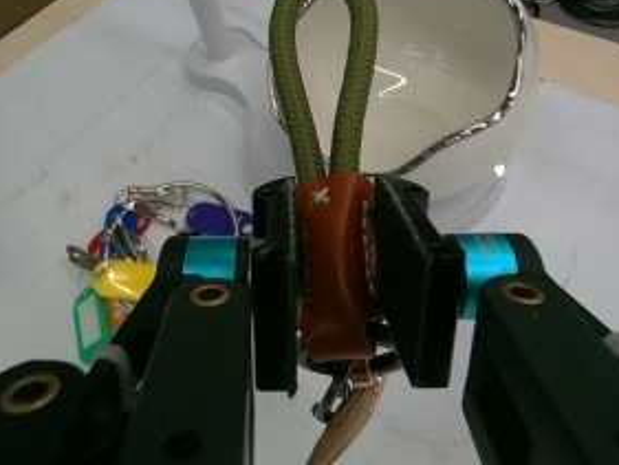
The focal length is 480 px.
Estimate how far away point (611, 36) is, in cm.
119.9
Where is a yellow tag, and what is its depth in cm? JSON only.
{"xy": [122, 278], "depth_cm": 27.4}
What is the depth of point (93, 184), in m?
0.34
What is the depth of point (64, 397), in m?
0.05
